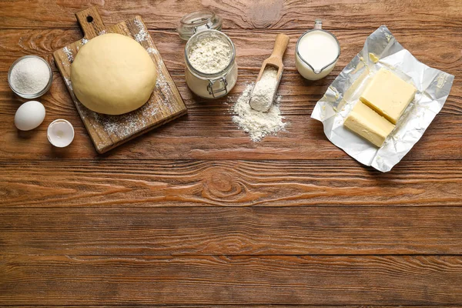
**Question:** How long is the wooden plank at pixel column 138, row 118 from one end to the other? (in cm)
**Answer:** 22.1 cm.

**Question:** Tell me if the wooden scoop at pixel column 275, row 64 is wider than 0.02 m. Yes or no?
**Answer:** Yes.

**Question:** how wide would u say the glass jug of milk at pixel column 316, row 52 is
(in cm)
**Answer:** 7.1 cm.

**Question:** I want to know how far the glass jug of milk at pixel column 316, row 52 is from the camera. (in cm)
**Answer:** 99.3 cm.

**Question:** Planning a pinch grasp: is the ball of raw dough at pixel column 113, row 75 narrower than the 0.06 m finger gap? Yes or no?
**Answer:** No.

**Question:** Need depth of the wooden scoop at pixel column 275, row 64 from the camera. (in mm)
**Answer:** 998 mm.

